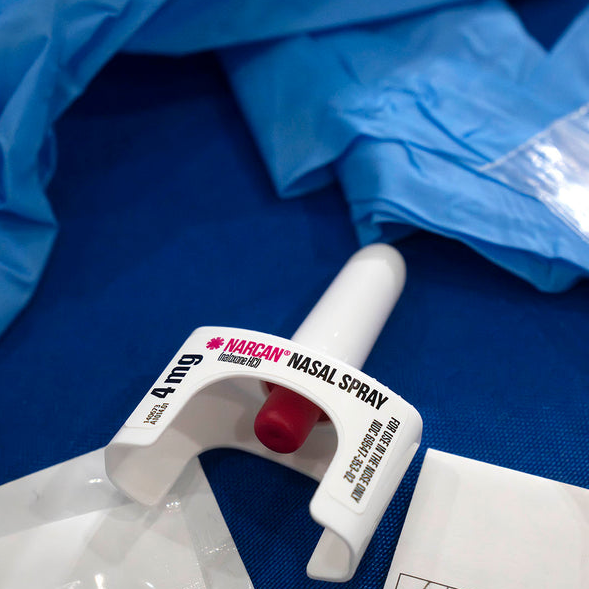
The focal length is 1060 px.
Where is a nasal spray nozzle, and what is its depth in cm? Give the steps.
Location: (286, 412)
Edges: (108, 461), (389, 389)
Apparent span = √((389 − 108)² + (461 − 389)²) = 290 px
Actual span ≈ 4.3 cm
Depth = focal length × actual span ÷ apparent span = 1060 × 4.3 ÷ 290 = 15.7 cm
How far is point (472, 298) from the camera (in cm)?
19.7
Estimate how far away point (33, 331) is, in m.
0.195
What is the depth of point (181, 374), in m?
0.160
